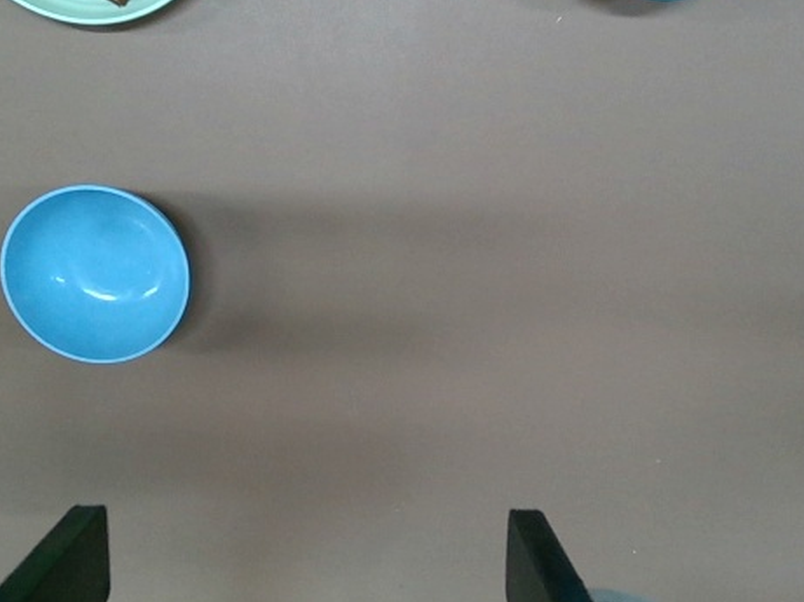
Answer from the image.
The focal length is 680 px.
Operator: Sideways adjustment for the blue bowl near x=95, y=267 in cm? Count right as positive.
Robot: -19.8
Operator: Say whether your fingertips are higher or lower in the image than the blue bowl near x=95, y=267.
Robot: lower
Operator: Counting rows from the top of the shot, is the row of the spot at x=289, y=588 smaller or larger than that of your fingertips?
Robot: larger
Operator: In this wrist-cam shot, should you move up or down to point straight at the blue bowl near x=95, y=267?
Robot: up
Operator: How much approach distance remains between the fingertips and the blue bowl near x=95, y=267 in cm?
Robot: 38.0
